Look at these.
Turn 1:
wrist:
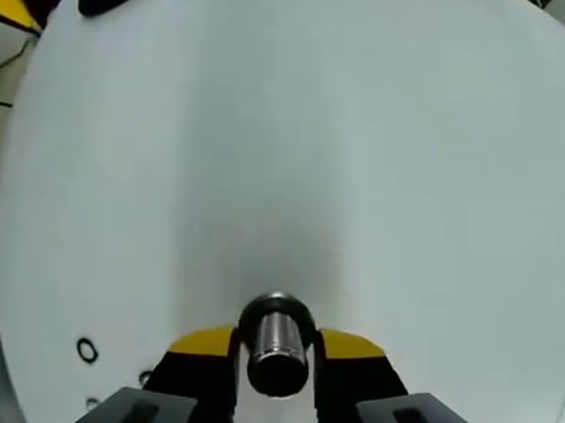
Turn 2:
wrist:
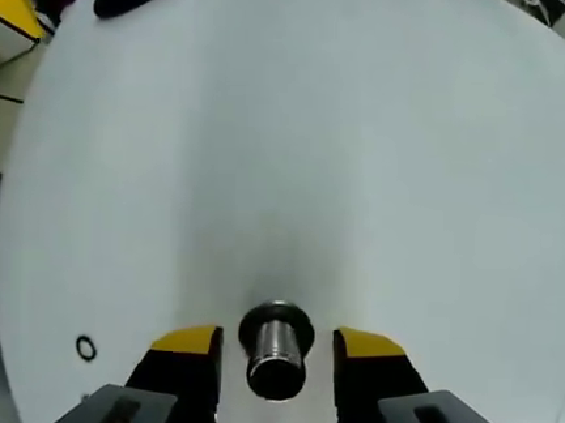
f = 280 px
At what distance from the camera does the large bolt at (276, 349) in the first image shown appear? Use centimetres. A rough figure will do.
8 centimetres
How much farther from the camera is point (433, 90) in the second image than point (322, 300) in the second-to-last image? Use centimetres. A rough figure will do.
3 centimetres
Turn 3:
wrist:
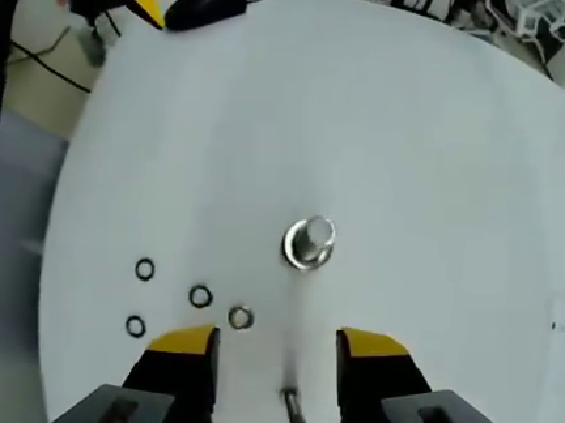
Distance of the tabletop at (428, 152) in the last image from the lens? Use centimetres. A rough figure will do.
25 centimetres
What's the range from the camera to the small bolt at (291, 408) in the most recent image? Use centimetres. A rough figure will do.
15 centimetres
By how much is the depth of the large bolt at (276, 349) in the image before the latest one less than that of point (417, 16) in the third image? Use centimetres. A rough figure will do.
24 centimetres
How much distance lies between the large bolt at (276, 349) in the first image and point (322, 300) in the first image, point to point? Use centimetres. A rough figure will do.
7 centimetres
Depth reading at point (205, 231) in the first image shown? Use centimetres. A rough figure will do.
14 centimetres
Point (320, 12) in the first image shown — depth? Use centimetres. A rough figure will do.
17 centimetres
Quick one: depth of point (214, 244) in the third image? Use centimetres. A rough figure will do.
21 centimetres
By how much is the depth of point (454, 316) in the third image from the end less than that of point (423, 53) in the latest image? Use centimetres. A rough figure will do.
15 centimetres
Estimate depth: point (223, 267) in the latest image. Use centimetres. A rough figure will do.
20 centimetres
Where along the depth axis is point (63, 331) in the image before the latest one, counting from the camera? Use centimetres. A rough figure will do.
13 centimetres
